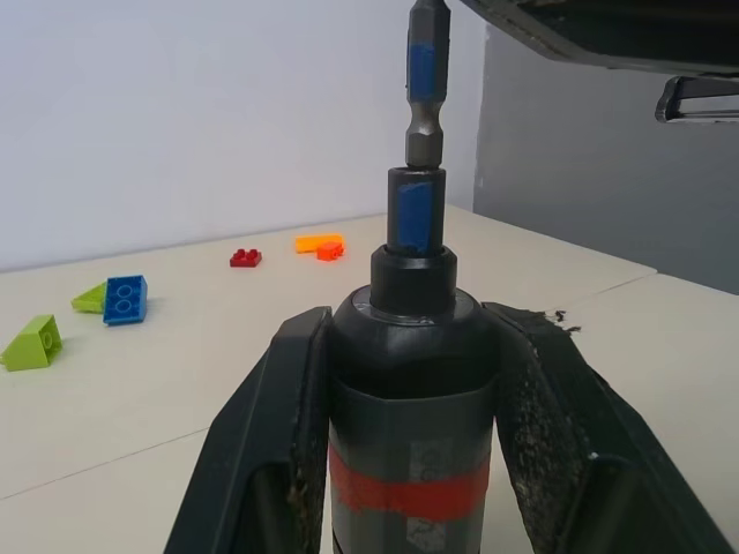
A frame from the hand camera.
how far away is the spot at pixel (x=165, y=311) from the camera in this shot
Around 43.8 centimetres
How far into the scene is the spot at pixel (x=532, y=332), counting from the camera?
Around 7.6 centimetres
Relative to the camera, is the spot at pixel (x=159, y=459) farther off than the spot at pixel (x=381, y=354)? (Y/N)
Y
